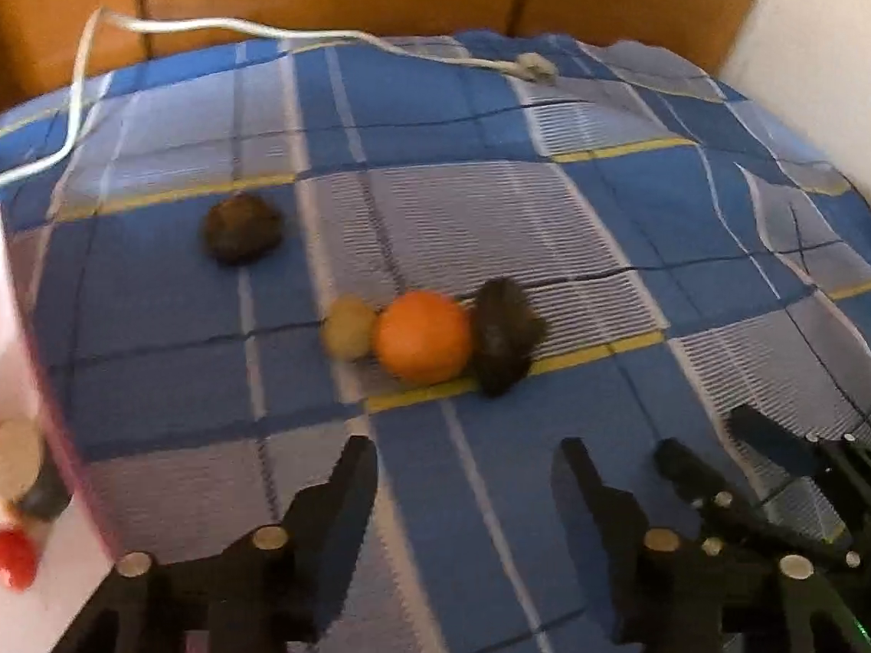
Query: Which is more close to camera, the blue checked bedspread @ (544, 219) or the dark wrinkled fruit @ (503, 336)?
Result: The dark wrinkled fruit
Query: How far does the orange @ (423, 338) sit from the small yellowish fruit @ (350, 328)?
Result: Approx. 3.5 centimetres
Query: What's the end-to-end length of the dark wrinkled fruit @ (503, 336)?
Result: Approx. 4.7 centimetres
